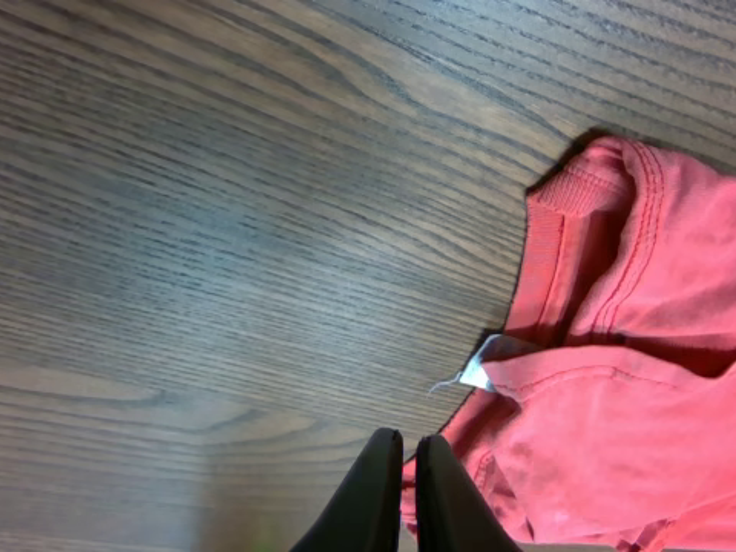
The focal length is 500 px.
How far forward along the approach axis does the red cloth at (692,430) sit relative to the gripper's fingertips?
It's 13.7 centimetres.

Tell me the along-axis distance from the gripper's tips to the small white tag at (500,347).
Estimated 11.2 centimetres.

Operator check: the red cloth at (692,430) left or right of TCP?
Right for the red cloth at (692,430).

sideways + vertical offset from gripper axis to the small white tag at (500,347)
Move the gripper 3.9 centimetres right and 5.1 centimetres down.

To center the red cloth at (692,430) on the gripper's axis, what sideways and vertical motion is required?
Aligning the claw with the red cloth at (692,430) in gripper coordinates takes 15.4 centimetres right and 12.2 centimetres down.

